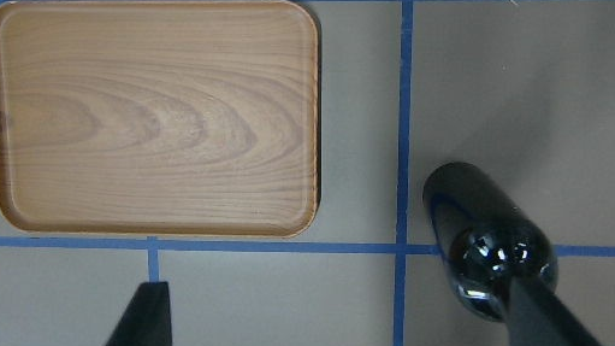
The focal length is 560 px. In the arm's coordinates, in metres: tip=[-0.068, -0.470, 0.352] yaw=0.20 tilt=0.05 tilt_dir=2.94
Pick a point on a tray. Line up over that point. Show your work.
Tray: pixel (147, 116)
Spot straight below the gripper: (328, 118)
Error right in the image: about -0.171 m
Error up in the image: about 0.005 m
Image right, in the arm's axes = (cos(yaw), sin(yaw)) = (cos(0.20), sin(0.20)) = (0.980, 0.199)
Image up, in the arm's axes = (-sin(yaw), cos(yaw)) = (-0.199, 0.980)
Move = error right * image right + error up * image up = -0.171 * (0.980, 0.199) + 0.005 * (-0.199, 0.980) = (-0.169, -0.029) m
Goal = tip + move = (-0.068, -0.470) + (-0.169, -0.029) = (-0.237, -0.499) m
Distance to move = sqrt((-0.169)^2 + (-0.029)^2) = 0.171 m
Lined up to begin with (within 0.02 m)? 0.171 >= 0.02, so no
